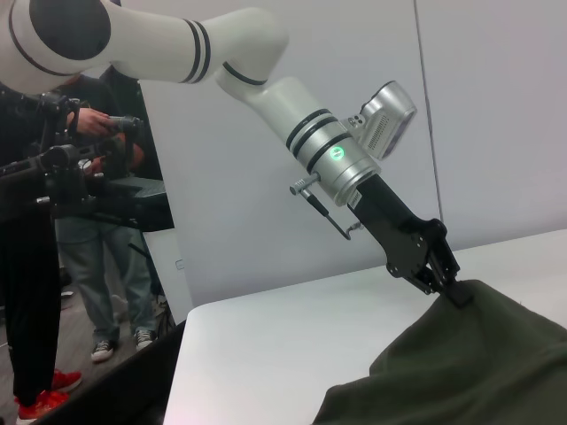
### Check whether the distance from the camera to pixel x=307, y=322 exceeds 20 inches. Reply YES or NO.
YES

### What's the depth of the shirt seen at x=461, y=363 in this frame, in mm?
438 millimetres, roughly.

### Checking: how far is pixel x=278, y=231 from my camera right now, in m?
Looks like 0.806 metres.

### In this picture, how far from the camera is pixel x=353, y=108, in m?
I'd estimate 0.777 metres.

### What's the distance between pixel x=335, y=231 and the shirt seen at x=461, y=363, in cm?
About 39.5 centimetres.

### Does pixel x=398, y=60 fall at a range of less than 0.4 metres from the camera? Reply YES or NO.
NO

